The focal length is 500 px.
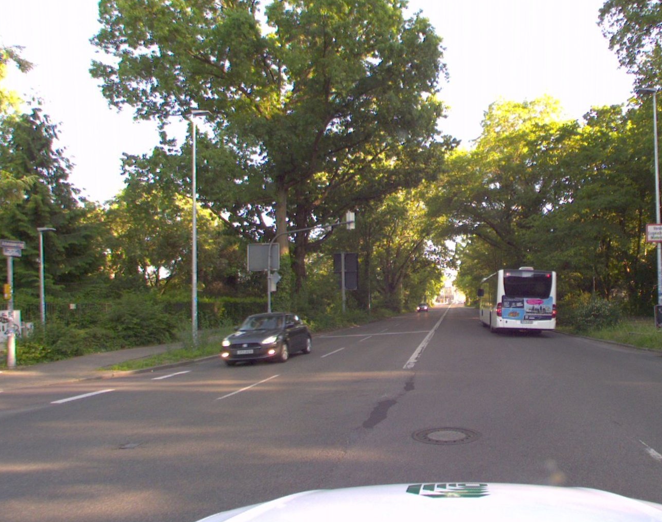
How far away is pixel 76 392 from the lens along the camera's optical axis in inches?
443

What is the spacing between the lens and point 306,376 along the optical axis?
11.2 meters

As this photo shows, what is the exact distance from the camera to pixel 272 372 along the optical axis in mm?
12584

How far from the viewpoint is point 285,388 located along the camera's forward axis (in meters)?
9.78

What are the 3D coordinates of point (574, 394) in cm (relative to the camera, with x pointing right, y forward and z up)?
(382, 710, -207)

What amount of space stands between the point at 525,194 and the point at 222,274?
31.1 meters

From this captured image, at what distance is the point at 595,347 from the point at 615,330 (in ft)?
12.5

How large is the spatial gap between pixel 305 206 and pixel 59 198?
46.9ft

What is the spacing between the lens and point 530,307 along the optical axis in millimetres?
19076

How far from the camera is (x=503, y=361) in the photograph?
11698mm

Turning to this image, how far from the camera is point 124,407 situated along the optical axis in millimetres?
8917

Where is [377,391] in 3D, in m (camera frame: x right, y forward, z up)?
(0.84, 8.39, -2.21)

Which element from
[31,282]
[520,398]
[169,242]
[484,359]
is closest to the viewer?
[520,398]

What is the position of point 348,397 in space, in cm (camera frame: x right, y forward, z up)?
(34, 798, -217)

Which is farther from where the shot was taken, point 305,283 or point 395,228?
point 395,228

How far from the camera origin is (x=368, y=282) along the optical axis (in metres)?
50.1

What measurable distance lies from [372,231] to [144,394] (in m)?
40.6

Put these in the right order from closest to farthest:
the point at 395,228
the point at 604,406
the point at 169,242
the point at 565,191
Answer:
1. the point at 604,406
2. the point at 565,191
3. the point at 169,242
4. the point at 395,228

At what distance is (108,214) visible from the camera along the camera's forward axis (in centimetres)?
4429

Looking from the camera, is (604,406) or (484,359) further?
(484,359)

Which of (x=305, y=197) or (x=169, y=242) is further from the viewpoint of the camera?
(x=169, y=242)

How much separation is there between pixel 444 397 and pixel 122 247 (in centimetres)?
3991

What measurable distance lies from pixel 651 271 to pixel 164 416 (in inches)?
1458
